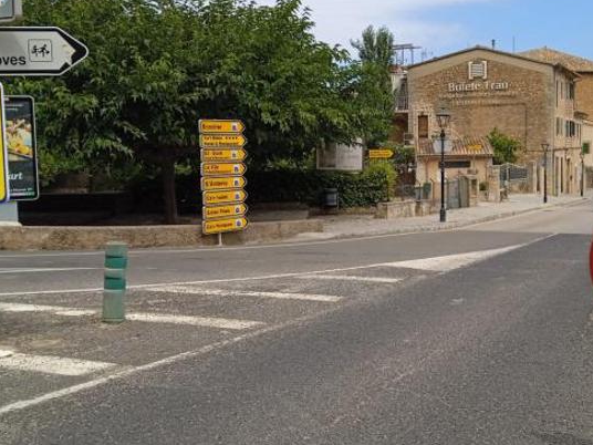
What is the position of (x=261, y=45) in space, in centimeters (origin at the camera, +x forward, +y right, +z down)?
(2188, -96, -489)

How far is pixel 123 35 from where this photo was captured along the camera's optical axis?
21111 millimetres

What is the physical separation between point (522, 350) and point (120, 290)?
4364 millimetres

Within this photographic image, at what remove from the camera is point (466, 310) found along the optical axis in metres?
9.40

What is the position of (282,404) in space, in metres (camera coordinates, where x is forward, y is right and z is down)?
(5.62, -0.09, 1.29)

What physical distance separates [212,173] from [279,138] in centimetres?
436

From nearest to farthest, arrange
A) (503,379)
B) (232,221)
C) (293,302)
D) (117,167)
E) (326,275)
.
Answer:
(503,379) < (293,302) < (326,275) < (232,221) < (117,167)

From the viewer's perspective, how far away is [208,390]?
6042 millimetres

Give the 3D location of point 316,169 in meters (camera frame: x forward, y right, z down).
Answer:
(30.47, 0.80, -2.03)

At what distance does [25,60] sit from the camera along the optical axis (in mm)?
7215

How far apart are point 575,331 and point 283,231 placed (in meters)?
13.8

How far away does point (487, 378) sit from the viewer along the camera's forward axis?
625cm

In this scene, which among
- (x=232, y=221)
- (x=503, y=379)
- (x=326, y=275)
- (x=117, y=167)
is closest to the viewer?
(x=503, y=379)

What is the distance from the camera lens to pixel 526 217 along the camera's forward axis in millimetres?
32174

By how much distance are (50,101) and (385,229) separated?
10.1m

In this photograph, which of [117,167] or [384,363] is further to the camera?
[117,167]

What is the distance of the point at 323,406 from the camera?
5.56 meters

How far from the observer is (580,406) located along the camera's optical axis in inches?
214

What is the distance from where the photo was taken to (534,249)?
17111 mm

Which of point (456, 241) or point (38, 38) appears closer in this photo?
point (38, 38)

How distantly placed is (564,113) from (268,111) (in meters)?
47.6

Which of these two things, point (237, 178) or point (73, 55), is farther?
point (237, 178)

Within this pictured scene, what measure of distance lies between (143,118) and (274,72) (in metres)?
3.82
